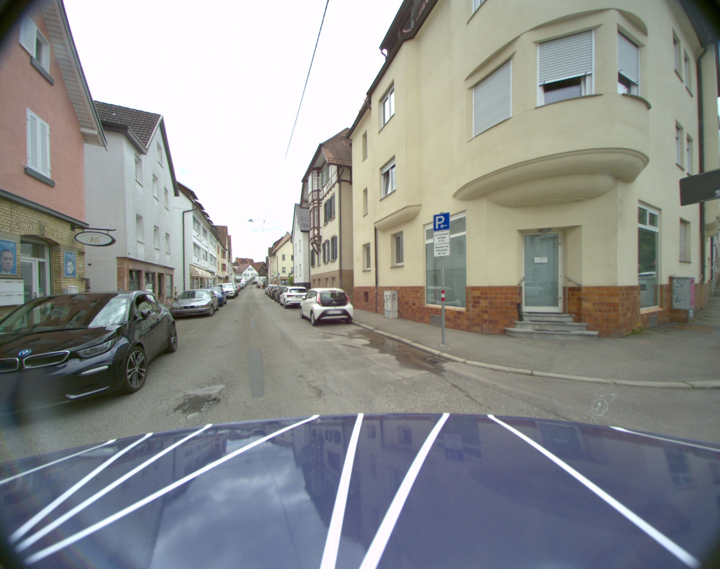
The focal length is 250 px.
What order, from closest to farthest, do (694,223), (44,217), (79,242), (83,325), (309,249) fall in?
(83,325) → (44,217) → (79,242) → (694,223) → (309,249)

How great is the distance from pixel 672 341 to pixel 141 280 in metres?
21.4

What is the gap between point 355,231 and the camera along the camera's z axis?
49.0 ft

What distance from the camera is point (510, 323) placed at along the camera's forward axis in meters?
6.40

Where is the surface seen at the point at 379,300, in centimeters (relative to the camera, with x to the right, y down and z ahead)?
(89, 64, 1213)

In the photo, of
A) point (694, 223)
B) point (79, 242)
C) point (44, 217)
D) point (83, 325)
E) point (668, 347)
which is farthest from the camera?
point (694, 223)

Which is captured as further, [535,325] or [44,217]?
[44,217]

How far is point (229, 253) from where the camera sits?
66913 mm

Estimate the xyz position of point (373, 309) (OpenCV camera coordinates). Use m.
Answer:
(0.63, 1.13, 12.78)

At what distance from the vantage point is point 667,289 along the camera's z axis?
769cm

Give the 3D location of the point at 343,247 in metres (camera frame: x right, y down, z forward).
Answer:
(-1.28, -2.88, 18.18)

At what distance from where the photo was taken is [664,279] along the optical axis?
7569 mm

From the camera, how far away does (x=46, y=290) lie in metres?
8.13

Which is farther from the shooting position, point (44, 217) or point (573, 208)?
point (44, 217)

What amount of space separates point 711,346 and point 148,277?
2291 centimetres

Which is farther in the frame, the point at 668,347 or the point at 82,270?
the point at 82,270

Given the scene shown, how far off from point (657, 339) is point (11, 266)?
1641 centimetres

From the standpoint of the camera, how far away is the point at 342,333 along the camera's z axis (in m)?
9.05

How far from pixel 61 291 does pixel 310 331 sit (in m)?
8.12

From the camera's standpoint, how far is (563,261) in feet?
21.1

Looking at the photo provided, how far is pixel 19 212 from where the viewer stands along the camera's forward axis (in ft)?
22.2

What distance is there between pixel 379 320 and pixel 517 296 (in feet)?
18.8

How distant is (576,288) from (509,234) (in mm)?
1996
